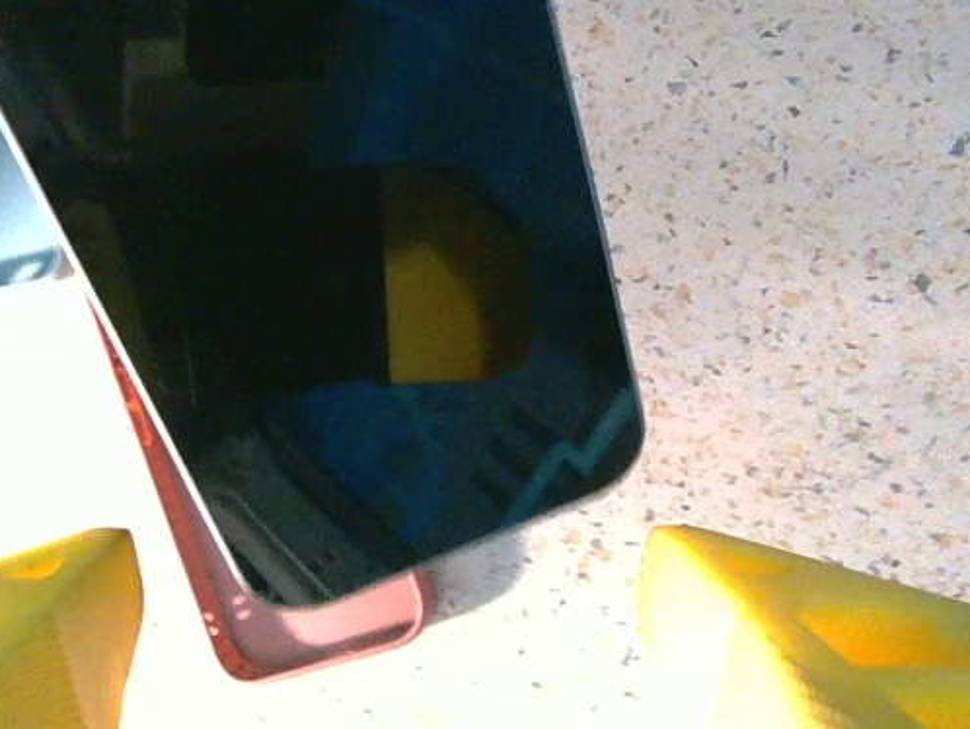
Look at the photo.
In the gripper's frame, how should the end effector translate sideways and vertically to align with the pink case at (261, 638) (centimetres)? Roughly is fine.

The gripper should go 4 centimetres to the left and 13 centimetres down.

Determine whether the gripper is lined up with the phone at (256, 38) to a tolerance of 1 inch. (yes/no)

no

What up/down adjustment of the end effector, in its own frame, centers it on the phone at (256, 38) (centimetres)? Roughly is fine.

The up/down move of the end effector in its own frame that lines it up with the phone at (256, 38) is 6 centimetres up.

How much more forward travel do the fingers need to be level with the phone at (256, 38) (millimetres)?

Estimated 26 millimetres.

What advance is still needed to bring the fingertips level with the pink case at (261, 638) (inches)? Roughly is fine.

4 inches forward.

